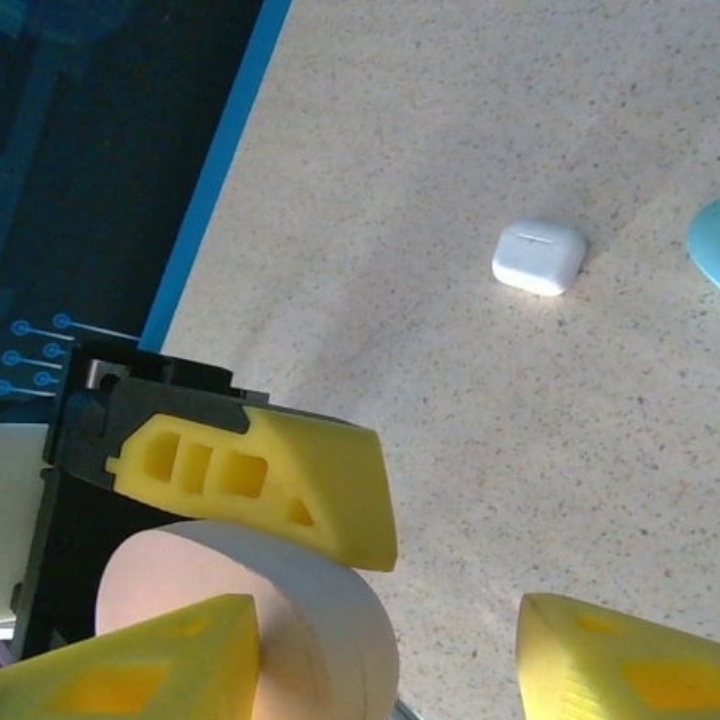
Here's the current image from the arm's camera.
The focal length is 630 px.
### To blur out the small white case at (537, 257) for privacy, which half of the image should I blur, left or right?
right

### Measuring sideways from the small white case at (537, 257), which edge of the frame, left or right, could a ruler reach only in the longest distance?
left

